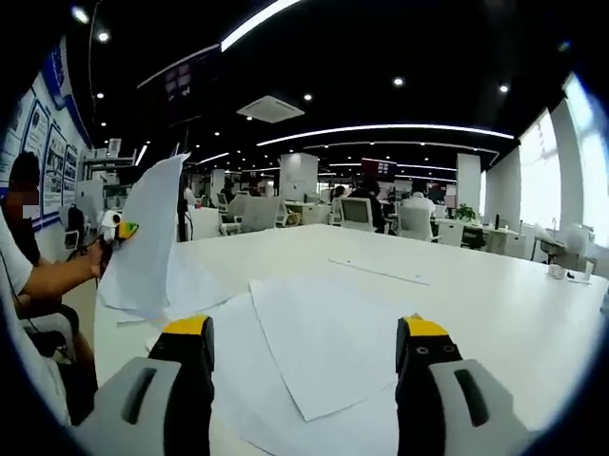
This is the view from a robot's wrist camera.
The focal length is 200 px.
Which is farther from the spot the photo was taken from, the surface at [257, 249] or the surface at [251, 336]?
Ranking the surface at [257, 249] and the surface at [251, 336] by depth, the farther comes out as the surface at [257, 249].
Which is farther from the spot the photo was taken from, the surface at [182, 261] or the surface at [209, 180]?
Ranking the surface at [182, 261] and the surface at [209, 180] by depth, the farther comes out as the surface at [209, 180].
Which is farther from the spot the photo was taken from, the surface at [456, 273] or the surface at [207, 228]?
Ranking the surface at [456, 273] and the surface at [207, 228] by depth, the farther comes out as the surface at [207, 228].
